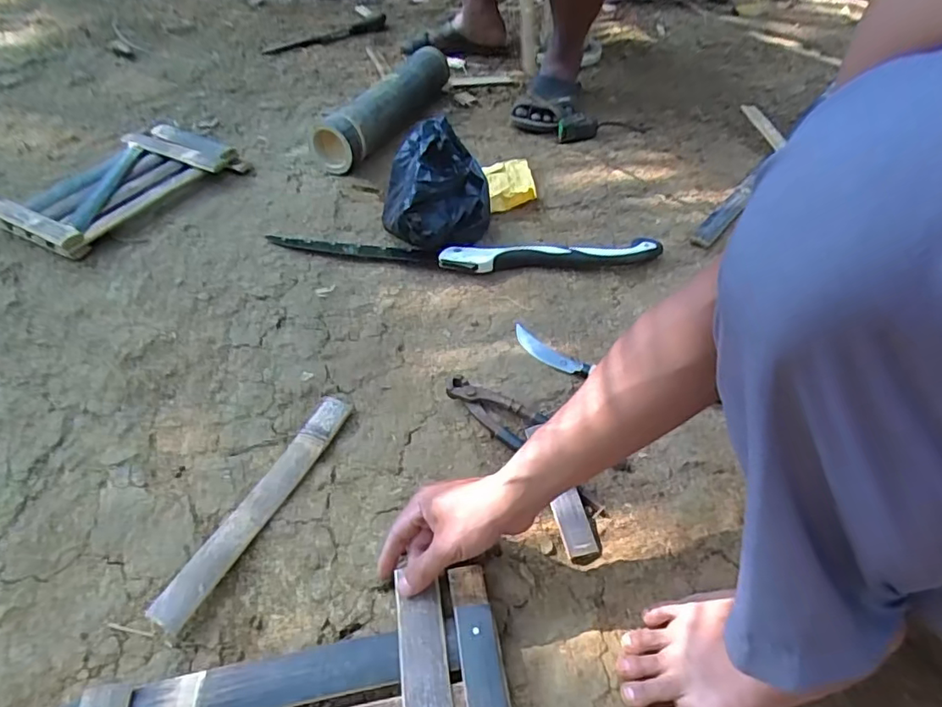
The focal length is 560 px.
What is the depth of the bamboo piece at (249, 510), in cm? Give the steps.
Edge pixels: (344, 399), (158, 627)
Real size ≈ 30.2 cm
Apparent size = √((344 − 158)² + (627 − 399)²) = 294 px
Distance from the camera = focal length × real size / apparent size = 560 × 30.2 / 294 = 57.5 cm
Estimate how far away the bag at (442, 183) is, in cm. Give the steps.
Edge pixels: (436, 116), (436, 251)
Real size ≈ 19.9 cm
Apparent size = 251 − 116 = 135 px
Distance from the camera = focal length × real size / apparent size = 560 × 19.9 / 135 = 82.5 cm
